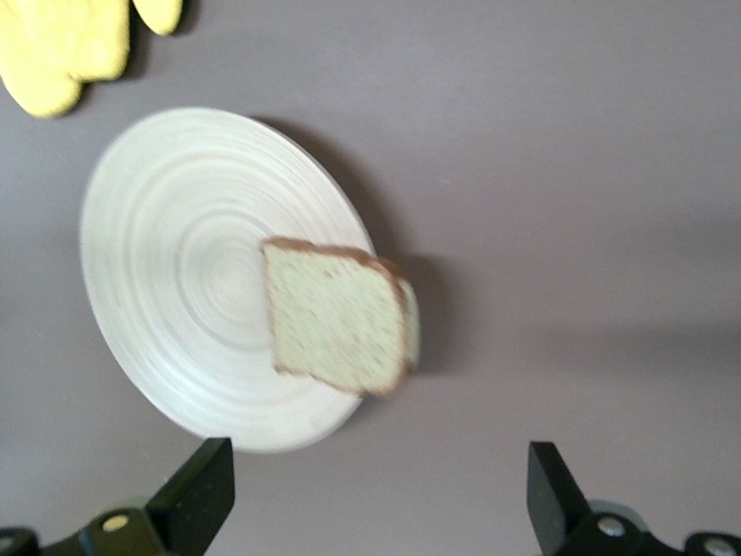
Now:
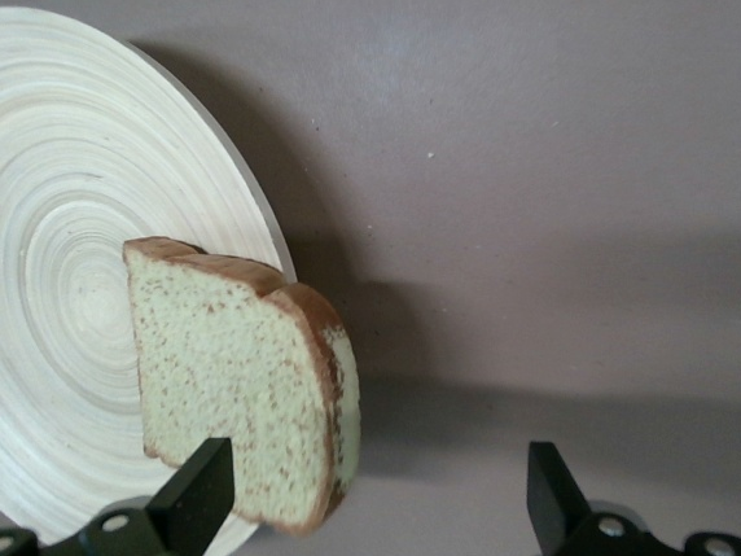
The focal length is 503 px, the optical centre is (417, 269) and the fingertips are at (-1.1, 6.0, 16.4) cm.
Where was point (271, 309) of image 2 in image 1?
[369, 271]
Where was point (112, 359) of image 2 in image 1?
[242, 317]
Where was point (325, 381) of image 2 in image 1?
[402, 306]
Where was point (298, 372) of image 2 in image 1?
[386, 303]
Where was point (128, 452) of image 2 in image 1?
[257, 376]
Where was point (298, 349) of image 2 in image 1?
[386, 290]
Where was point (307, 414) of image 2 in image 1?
[392, 325]
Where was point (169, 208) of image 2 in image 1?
[287, 218]
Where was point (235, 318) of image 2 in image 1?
[346, 278]
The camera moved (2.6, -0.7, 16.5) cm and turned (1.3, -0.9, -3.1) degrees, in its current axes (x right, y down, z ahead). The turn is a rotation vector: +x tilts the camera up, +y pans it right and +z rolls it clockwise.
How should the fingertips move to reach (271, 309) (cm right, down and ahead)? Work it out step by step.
Match in image 1: (369, 271)
Lens distortion: small
Corrected for the turn = (369, 271) rotated by (-1.3, 0.9, 3.1) degrees = (377, 280)
Disparity in x = 377 − 271 = 106 px
Pixels from centre = 377 − 417 = -40 px
Depth = (focal length × move right − pixels from centre × move ahead) ÷ disparity = (503 × 2.6 − (-40) × 16.5) ÷ 106 = (1307.8 − (-660)) ÷ 106 = 1967.8 ÷ 106 = 18.6 cm
Right of the camera = (x − centre x) × depth ÷ focal length = (271 − 417) × 18.6 ÷ 503 = -5.4 cm
Down from the camera = (y − centre y) × depth ÷ focal length = (309 − 269) × 18.6 ÷ 503 = 1.5 cm
Offset = (right, down, depth) − fingertips = (-5.4, 1.5, 18.6) − (-1.1, 6.0, 16.4) = (-4.3, -4.5, 2.2) cm
Between the fingers? no
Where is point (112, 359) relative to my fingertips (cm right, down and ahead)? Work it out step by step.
Match in image 1: (242, 317)
Lens distortion: small
Corrected for the turn = (242, 317) rotated by (-1.3, 0.9, 3.1) degrees = (248, 319)
Disparity in x = 248 − 112 = 136 px
Pixels from centre = 248 − 417 = -169 px
Depth = (focal length × move right − pixels from centre × move ahead) ÷ disparity = (503 × 2.6 − (-169) × 16.5) ÷ 136 = (1307.8 − (-2788.5)) ÷ 136 = 4096.3 ÷ 136 = 30.1 cm
Right of the camera ≈ -18.5 cm
Down from the camera ≈ 5.5 cm
Offset = (right, down, depth) − fingertips = (-18.5, 5.5, 30.1) − (-1.1, 6.0, 16.4) = (-17.4, -0.5, 13.7) cm
Between the fingers? no
